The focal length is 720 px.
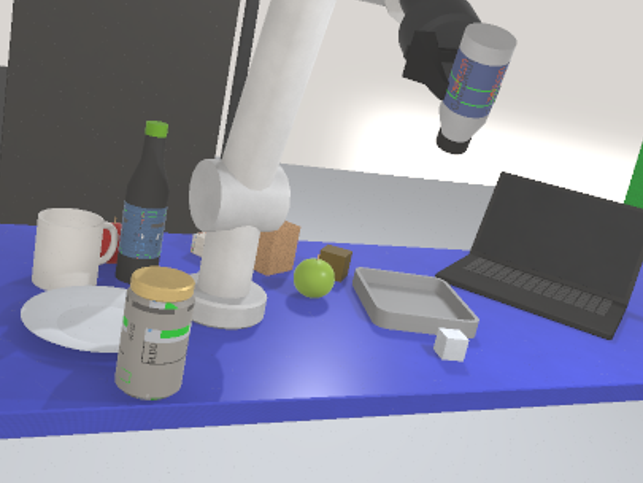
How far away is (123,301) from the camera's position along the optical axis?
95.0 cm

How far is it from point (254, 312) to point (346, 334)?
0.14 meters

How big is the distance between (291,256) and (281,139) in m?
0.35

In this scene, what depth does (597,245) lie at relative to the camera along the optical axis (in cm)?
143.1

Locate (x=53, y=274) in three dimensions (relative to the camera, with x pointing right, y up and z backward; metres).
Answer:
(-0.354, -0.043, -0.949)

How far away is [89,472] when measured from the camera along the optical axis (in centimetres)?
174.5

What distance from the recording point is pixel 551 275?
1.44m

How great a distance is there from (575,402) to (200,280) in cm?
54.2

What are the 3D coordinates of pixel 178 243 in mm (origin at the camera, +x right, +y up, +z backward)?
(-246, -4, -1242)

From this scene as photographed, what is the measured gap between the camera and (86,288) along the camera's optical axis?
3.132 ft

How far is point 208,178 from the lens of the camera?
0.92 m

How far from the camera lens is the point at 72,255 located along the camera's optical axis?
945 mm

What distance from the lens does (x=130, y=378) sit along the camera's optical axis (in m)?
0.74

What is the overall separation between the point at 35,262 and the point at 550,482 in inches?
66.62

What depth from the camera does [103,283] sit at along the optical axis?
1016 millimetres

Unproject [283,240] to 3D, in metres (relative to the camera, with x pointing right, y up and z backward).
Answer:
(-0.062, 0.001, -1.179)
